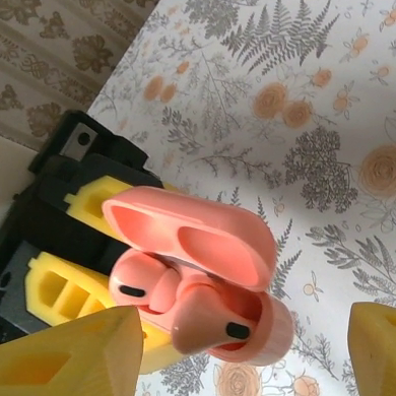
Q: Could you tell me how far to the left or right the case seen at x=268, y=329 is from the fingers? No need to be exact.
A: The lateral move that lines the hand up with the case seen at x=268, y=329 is 6 mm to the right.
Q: How far is the case seen at x=268, y=329 beyond where the jaws currently end, along the gripper axis? No need to be exact.
A: Moving straight along its axis, the tool tip reaches the level of the case seen at x=268, y=329 after 6 mm.
Q: With depth held fixed, what translation aligns the gripper with the lid seen at x=197, y=228? No need to be exact.
A: The gripper is lined up with the lid seen at x=197, y=228 once it moves 12 mm to the left and 16 mm up.
Q: What's the image-vertical offset of the case seen at x=268, y=329 from the gripper's line in the wrist camera? No need to be exact.
A: In the wrist camera image, the vertical offset of the case seen at x=268, y=329 from the gripper's pointing line is 8 mm down.
Q: How far forward, along the gripper's axis, is the lid seen at x=197, y=228 from the tips of the jaws? No need to be exact.
A: The forward distance from the fingertips along the gripper's axis to the lid seen at x=197, y=228 is 16 mm.
